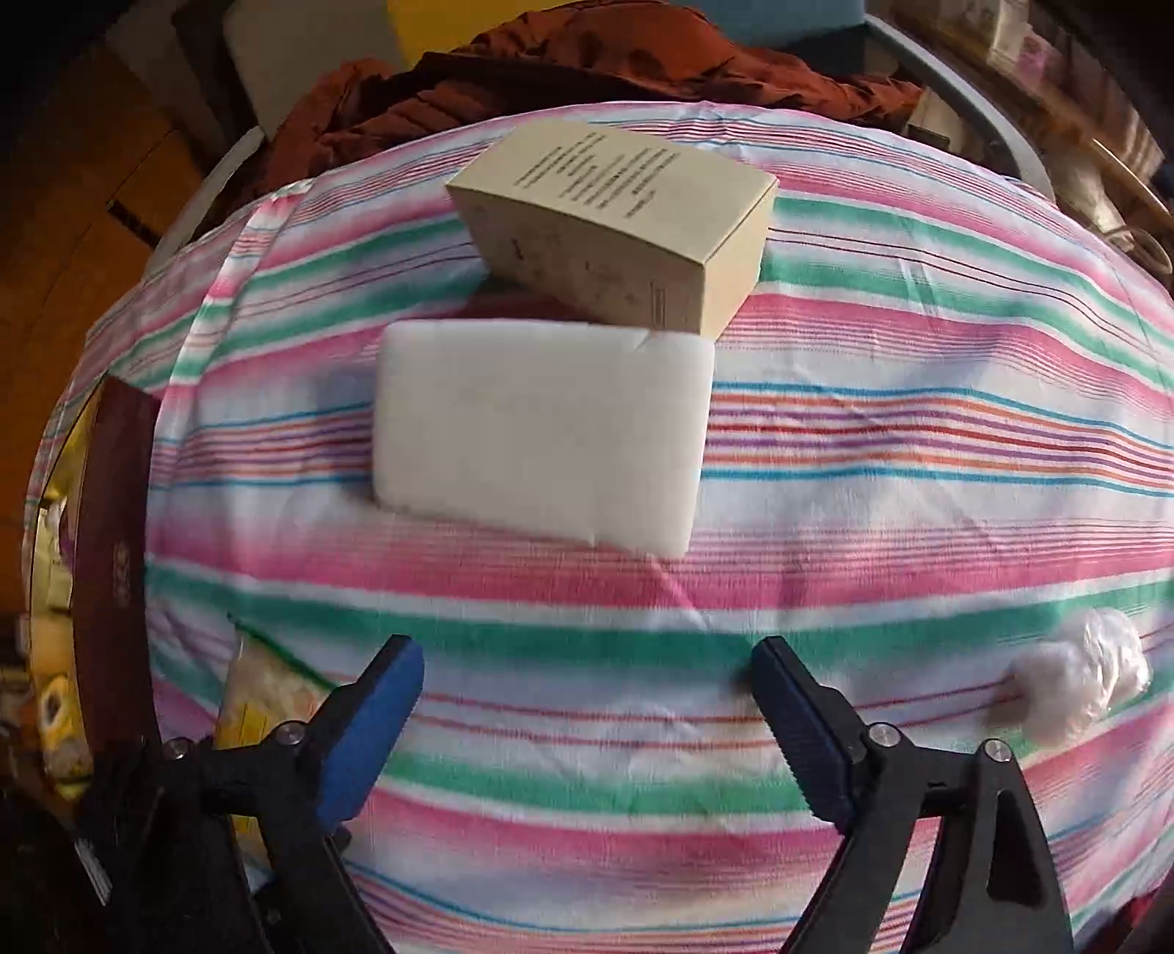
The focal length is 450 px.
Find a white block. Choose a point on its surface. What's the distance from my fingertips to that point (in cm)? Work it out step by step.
Where the fingertips would meet: pixel (588, 638), depth ≈ 12.9 cm
White block: pixel (548, 428), depth ≈ 12.5 cm
Ahead = object depth − fingertip depth = 12.5 − 12.9 = -0.4 cm
Right of the fingertips ≈ -1.1 cm
Down from the fingertips ≈ -6.0 cm
Distance = √(ahead² + right² + down²) = √((-0.4)² + (-1.1)² + (-6.0)²) = 6.1 cm
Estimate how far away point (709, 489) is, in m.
0.130
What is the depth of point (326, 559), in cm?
14.9
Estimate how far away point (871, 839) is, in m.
0.045
